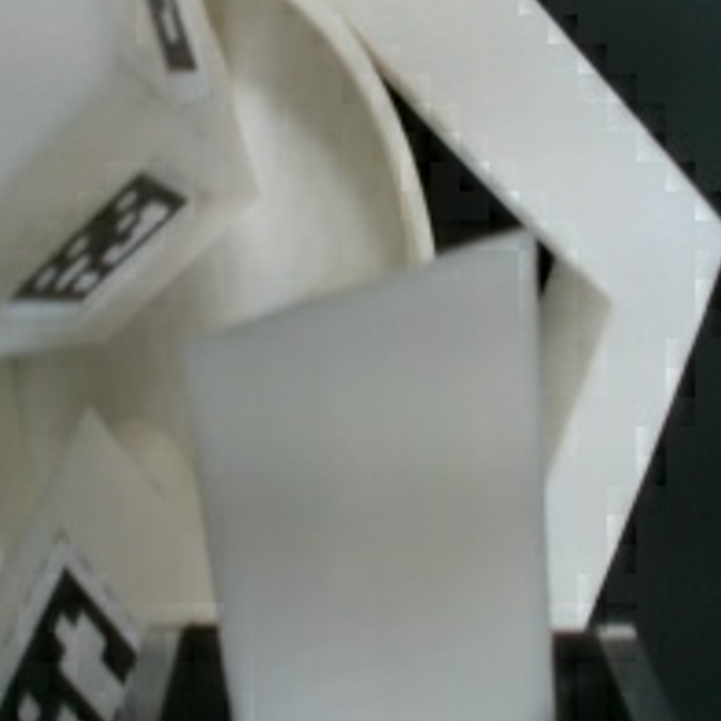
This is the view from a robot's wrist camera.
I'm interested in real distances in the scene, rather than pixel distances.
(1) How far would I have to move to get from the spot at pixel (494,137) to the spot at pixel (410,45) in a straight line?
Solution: The vector from the spot at pixel (494,137) to the spot at pixel (410,45) has a length of 0.020 metres.
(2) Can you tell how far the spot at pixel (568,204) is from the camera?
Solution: The spot at pixel (568,204) lies at roughly 0.124 metres from the camera.
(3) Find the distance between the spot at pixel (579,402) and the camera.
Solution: The camera sees the spot at pixel (579,402) at a depth of 0.132 metres.
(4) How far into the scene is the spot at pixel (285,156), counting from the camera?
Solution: The camera sees the spot at pixel (285,156) at a depth of 0.142 metres.
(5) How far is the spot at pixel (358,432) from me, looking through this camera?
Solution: The photo places the spot at pixel (358,432) at a depth of 0.068 metres.
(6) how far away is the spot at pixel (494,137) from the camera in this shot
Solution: The spot at pixel (494,137) has a depth from the camera of 0.120 metres.
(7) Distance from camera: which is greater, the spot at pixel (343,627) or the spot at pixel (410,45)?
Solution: When the spot at pixel (343,627) and the spot at pixel (410,45) are compared by camera distance, the farther is the spot at pixel (410,45).
